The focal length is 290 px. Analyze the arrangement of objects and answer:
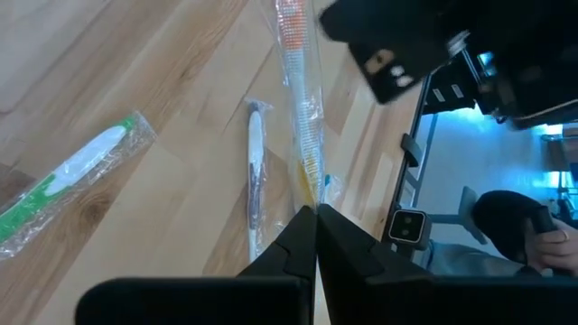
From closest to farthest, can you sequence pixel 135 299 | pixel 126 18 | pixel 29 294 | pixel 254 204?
pixel 135 299 → pixel 29 294 → pixel 126 18 → pixel 254 204

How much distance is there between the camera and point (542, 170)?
440.0 cm

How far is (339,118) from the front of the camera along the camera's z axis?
0.367m

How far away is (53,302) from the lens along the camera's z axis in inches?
7.13

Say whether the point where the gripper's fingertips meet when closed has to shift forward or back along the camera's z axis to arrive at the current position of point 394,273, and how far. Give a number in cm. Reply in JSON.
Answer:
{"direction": "back", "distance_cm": 5.1}

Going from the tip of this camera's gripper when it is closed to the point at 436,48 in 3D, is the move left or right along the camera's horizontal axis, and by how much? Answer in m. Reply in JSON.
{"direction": "right", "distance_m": 0.065}

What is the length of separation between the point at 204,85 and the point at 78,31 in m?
0.093

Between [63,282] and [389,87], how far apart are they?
248mm

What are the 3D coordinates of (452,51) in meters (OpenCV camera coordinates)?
(0.085, -0.060, 0.152)

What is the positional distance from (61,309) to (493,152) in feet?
12.746

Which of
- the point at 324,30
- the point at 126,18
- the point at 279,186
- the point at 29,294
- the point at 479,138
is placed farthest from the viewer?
the point at 479,138

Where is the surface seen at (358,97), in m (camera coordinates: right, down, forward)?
(0.092, -0.091, 0.396)

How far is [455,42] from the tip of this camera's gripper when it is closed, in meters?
0.122

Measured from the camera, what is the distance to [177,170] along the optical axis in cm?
23.5

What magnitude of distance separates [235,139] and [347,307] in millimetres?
220

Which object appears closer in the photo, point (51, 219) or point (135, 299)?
point (135, 299)

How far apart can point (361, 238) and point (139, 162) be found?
194 millimetres

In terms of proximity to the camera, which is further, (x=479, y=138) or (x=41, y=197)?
(x=479, y=138)

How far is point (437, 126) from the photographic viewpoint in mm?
2433

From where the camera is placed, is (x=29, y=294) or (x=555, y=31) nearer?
(x=555, y=31)

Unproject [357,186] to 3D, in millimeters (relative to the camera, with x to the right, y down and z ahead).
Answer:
(87, 28, 384)

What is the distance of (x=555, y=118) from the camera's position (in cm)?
14.3

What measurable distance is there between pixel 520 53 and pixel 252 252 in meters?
0.241

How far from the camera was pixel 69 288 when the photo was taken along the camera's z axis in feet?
0.611

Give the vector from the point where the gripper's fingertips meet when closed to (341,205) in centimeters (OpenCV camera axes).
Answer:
(5.3, 3.0, 25.2)

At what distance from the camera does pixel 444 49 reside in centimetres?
14.9

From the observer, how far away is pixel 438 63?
0.157 metres
